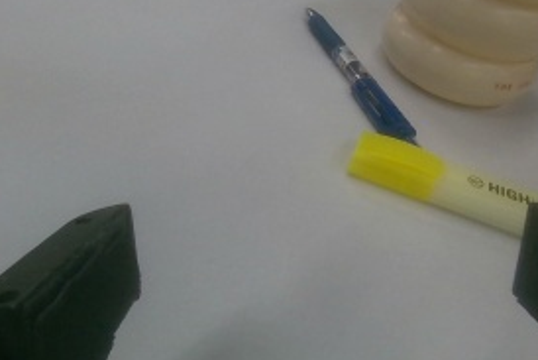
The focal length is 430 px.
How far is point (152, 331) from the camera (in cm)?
13.6
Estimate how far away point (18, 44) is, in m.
0.23
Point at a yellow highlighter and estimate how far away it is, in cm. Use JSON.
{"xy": [389, 162], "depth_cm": 19.4}
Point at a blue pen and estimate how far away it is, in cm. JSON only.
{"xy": [389, 122], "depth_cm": 22.5}
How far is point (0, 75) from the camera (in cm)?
20.6
